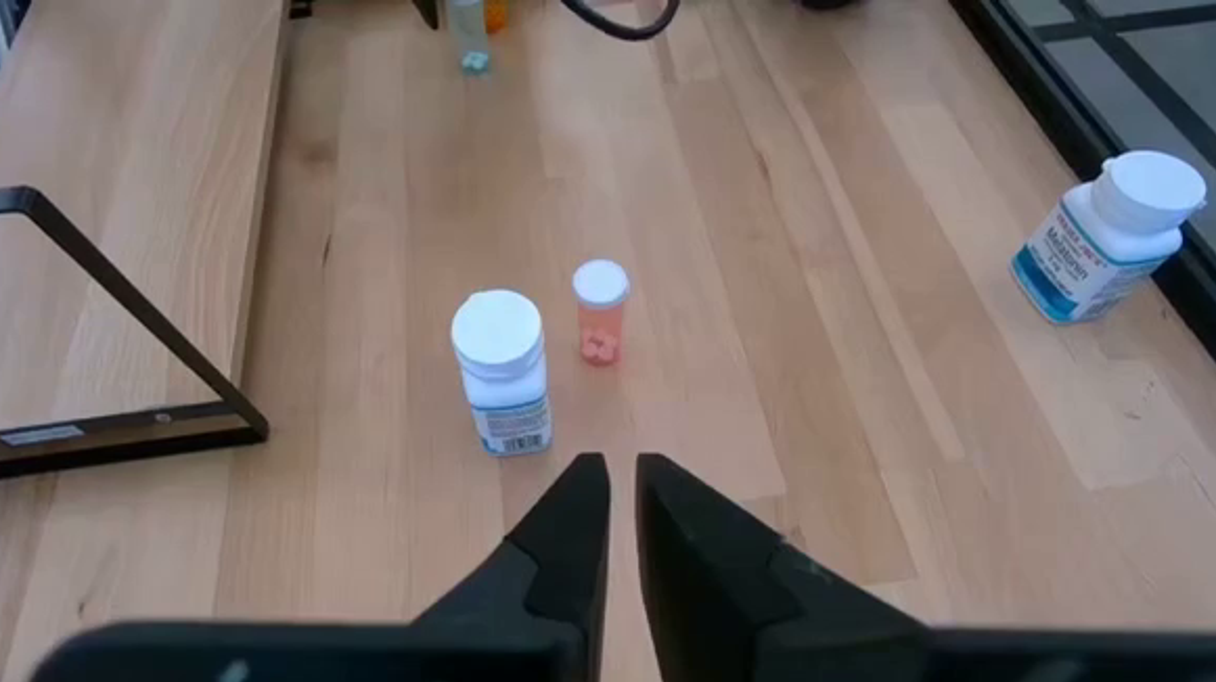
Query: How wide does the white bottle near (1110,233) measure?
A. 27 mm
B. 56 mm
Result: B
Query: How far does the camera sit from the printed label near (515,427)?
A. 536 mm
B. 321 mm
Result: B
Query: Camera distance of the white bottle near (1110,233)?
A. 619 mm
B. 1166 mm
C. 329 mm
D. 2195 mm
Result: C
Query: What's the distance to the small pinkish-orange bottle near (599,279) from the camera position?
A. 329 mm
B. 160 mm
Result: A
